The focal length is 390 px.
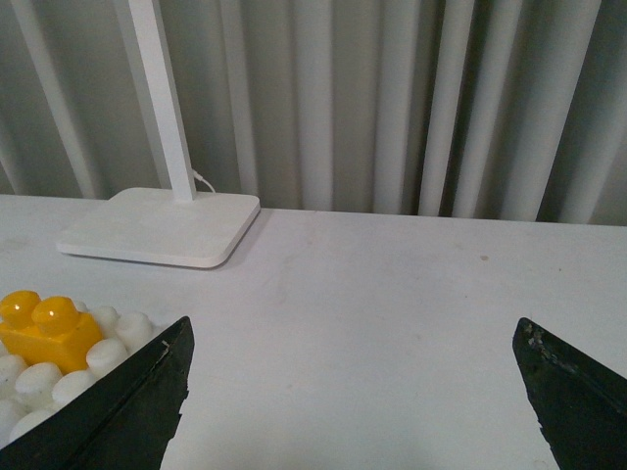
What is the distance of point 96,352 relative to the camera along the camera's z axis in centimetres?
27.4

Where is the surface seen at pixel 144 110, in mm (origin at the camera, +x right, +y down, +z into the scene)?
(-226, -174, 519)

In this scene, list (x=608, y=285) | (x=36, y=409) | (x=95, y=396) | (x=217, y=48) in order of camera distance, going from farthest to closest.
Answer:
(x=217, y=48), (x=608, y=285), (x=36, y=409), (x=95, y=396)

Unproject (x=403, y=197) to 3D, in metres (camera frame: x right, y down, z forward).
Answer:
(0.123, -0.058, 0.535)

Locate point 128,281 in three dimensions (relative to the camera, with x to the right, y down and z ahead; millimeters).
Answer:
(-187, 42, 393)

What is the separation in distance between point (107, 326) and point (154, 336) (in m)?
0.037

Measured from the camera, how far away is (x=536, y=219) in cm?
51.8

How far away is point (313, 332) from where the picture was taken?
33.2cm

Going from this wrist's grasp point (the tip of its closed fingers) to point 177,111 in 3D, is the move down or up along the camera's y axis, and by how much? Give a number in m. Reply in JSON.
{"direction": "up", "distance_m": 0.173}

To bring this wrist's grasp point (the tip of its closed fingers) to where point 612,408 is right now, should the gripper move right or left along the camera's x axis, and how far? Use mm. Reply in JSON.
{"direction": "right", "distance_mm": 47}

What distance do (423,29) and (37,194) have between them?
628 millimetres

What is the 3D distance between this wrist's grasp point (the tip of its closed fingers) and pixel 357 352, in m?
0.222

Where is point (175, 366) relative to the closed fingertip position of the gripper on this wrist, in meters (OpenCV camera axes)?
(-0.039, 0.006, -0.013)

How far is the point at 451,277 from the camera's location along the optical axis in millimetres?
399

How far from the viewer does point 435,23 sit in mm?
428

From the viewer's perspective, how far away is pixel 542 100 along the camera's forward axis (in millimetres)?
425

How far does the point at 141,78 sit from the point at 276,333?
381 millimetres

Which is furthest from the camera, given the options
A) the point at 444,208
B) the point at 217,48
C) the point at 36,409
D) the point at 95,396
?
the point at 444,208

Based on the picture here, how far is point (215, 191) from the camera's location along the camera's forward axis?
21.59 inches

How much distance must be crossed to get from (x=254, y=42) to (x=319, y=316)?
34.3 cm

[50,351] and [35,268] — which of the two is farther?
[35,268]

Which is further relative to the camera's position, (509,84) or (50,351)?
(509,84)

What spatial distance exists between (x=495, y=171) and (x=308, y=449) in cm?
41.2

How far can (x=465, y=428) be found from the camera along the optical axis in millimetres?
251

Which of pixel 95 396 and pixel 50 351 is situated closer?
pixel 95 396

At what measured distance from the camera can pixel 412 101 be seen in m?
0.473

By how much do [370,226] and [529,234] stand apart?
0.196 meters
